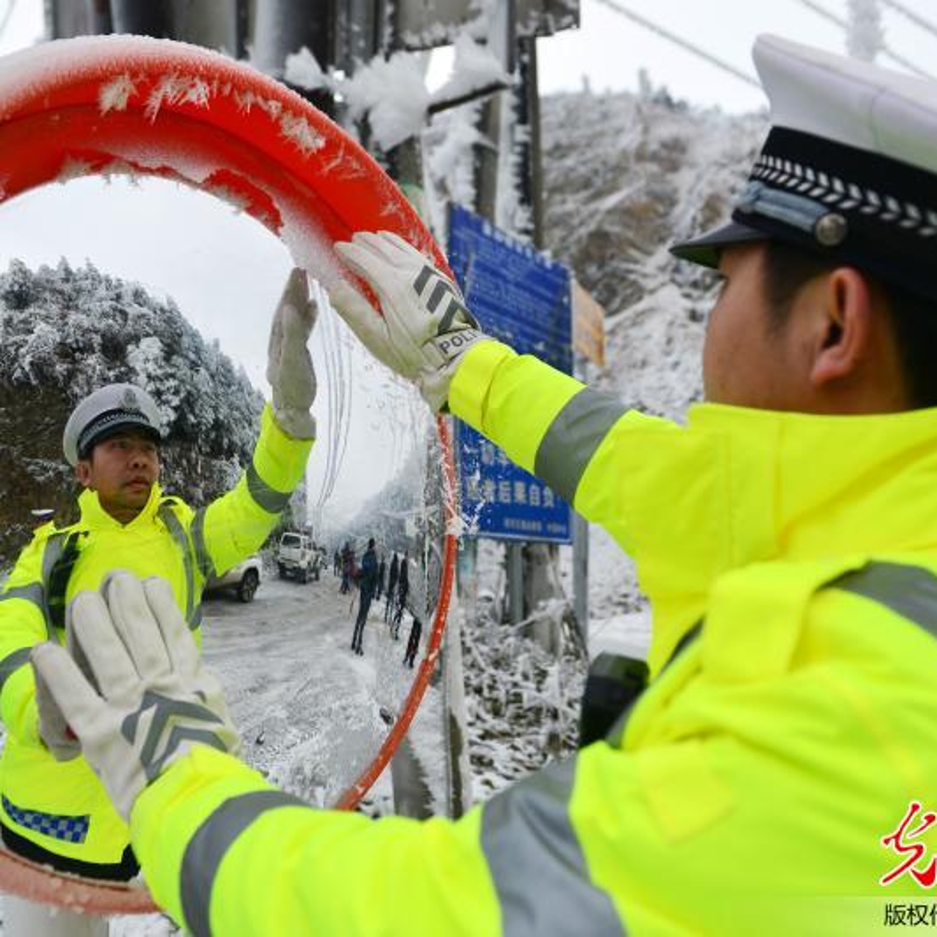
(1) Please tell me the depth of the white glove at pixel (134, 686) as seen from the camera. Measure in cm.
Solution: The depth is 91.9 centimeters.
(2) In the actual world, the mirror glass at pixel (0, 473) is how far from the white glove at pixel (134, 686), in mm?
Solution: 288 millimeters or so.
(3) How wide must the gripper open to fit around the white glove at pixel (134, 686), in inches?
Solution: 5.3 inches wide.
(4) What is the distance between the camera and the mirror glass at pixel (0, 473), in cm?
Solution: That's 104.0 centimeters.
